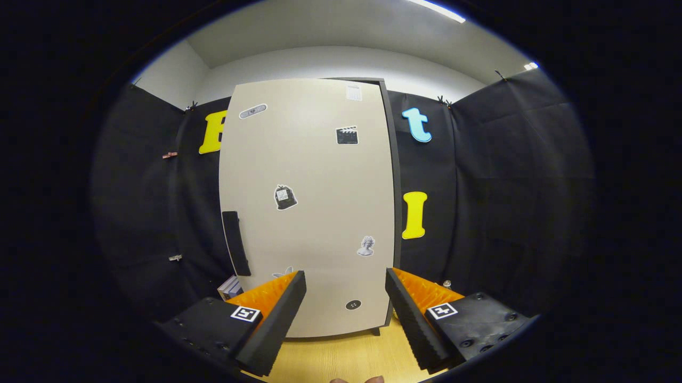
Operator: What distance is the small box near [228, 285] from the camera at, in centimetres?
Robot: 44.9
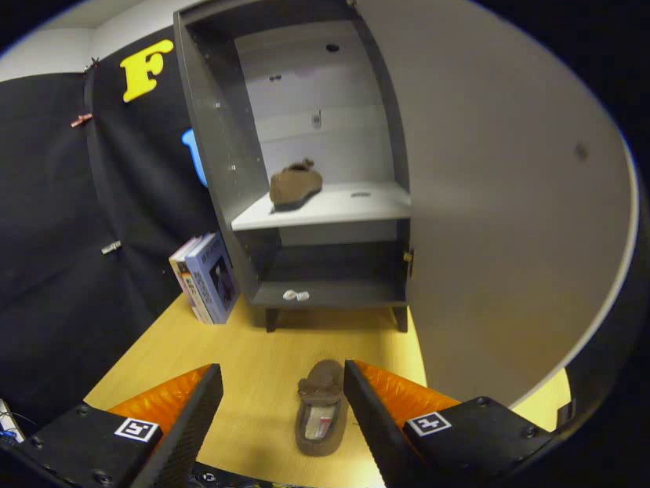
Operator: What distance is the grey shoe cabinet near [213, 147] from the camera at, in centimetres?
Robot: 40.7
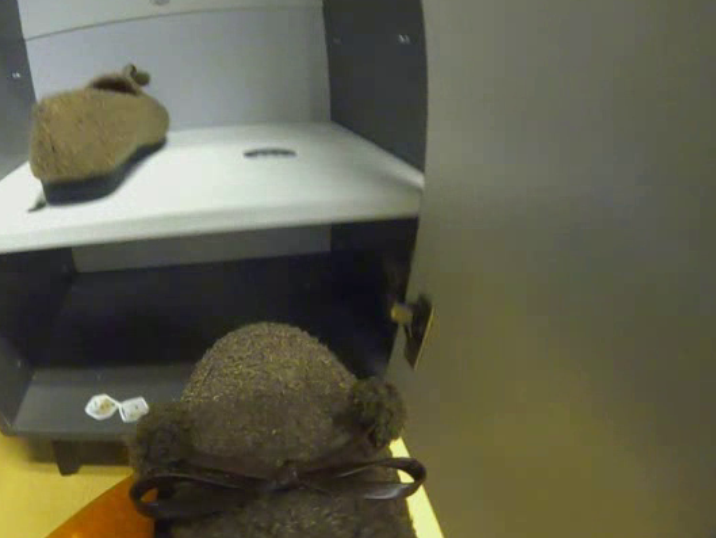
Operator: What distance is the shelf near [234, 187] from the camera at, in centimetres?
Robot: 26.8
